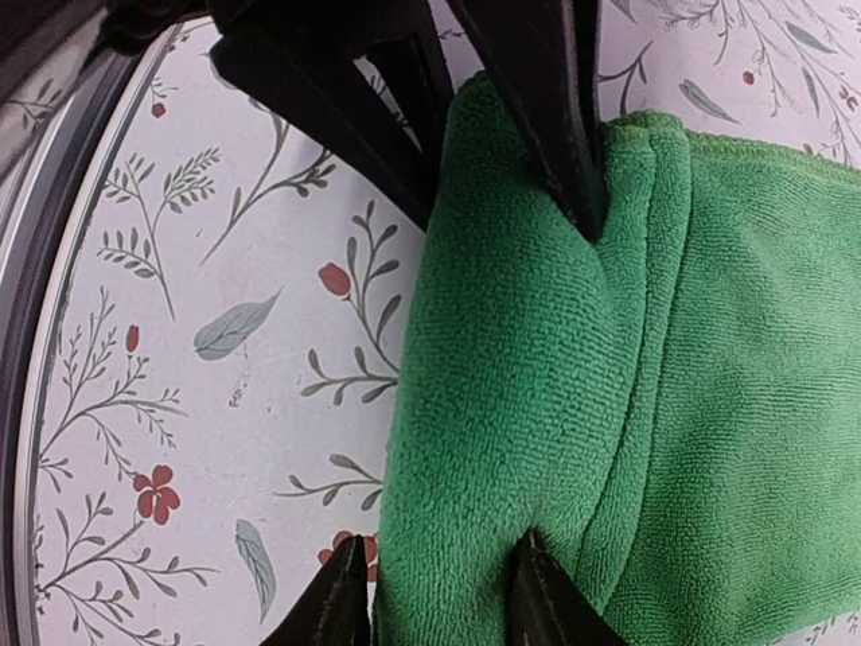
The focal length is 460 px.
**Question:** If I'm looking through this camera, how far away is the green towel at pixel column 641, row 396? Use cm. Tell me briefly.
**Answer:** It's roughly 10.1 cm from the lens.

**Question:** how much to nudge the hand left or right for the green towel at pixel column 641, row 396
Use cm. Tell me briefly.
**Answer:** Best guess: 4.9 cm to the right.

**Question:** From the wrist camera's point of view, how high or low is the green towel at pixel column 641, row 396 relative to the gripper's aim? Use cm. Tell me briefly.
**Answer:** It's 2.8 cm up.

